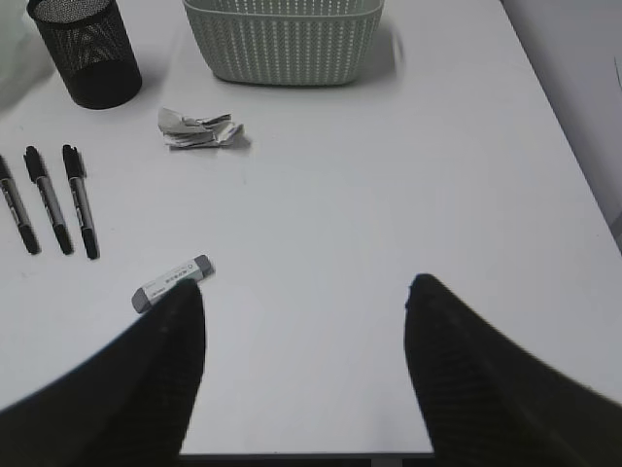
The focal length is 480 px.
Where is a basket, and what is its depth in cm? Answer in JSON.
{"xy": [284, 40], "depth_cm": 46.7}
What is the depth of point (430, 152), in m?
0.46
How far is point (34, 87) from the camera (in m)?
0.52
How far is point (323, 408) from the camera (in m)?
0.32
